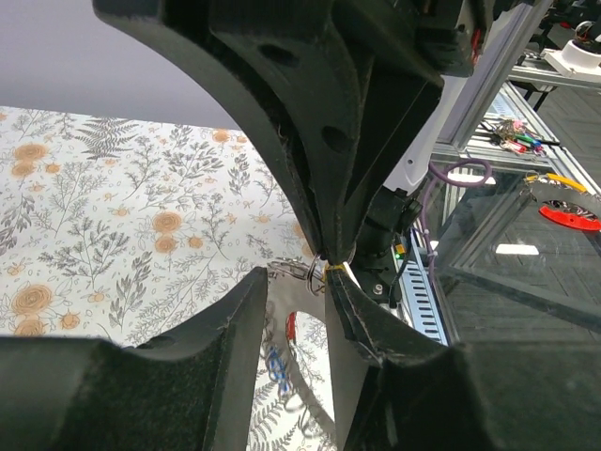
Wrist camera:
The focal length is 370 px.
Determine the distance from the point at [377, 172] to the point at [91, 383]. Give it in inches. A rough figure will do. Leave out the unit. 4
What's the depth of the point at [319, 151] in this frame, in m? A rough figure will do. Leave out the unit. 0.10
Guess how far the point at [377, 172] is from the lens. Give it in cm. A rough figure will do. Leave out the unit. 13
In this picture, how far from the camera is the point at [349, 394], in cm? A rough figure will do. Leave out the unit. 7
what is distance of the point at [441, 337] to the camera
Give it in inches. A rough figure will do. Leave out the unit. 18
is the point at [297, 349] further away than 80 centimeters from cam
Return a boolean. False
